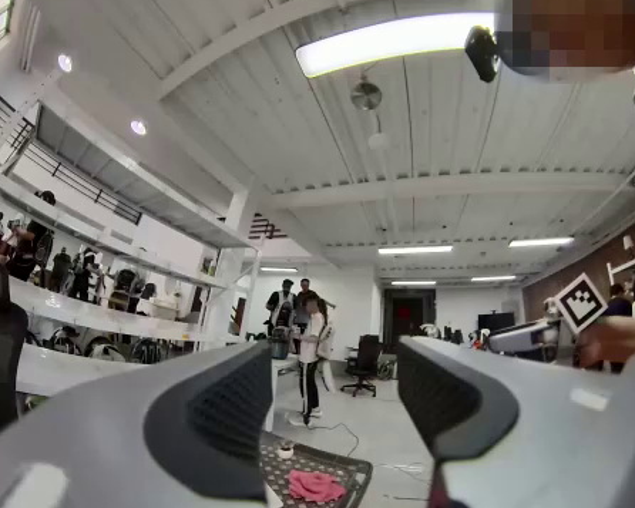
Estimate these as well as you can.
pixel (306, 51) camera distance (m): 0.87
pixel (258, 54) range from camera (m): 1.15
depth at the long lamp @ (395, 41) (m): 0.73
